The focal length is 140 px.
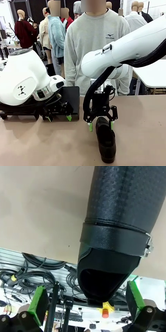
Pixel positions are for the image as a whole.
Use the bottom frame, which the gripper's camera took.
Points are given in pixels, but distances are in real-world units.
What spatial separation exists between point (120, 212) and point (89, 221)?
1.17 inches

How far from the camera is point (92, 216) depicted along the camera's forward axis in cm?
12.2

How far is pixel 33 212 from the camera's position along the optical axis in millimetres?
205

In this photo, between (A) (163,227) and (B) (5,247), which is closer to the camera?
(A) (163,227)

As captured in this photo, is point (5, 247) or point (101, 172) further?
point (5, 247)

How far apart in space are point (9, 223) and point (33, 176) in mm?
107

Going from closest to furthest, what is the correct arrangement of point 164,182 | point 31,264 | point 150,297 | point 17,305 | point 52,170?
point 164,182 < point 52,170 < point 150,297 < point 31,264 < point 17,305

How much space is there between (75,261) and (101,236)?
0.595ft

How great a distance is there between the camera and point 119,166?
0.325ft

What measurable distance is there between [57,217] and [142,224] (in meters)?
0.134

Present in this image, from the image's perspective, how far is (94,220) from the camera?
121 millimetres

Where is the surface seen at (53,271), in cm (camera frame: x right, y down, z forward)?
(-13.5, 10.1, 61.4)

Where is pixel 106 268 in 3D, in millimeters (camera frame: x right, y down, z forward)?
(21, 18, 126)

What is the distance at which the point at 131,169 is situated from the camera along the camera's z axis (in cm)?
9.7

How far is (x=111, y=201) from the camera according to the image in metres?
0.110

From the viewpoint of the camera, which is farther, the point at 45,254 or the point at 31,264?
the point at 31,264

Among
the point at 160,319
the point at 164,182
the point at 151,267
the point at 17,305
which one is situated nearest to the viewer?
the point at 160,319

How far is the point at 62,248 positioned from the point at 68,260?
0.035 metres

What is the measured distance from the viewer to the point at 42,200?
0.616ft

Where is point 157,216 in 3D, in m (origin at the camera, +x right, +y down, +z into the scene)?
(0.074, -0.033, 0.124)

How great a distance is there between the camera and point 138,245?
0.116 metres

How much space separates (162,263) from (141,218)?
0.644 feet

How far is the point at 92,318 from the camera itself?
79.1cm
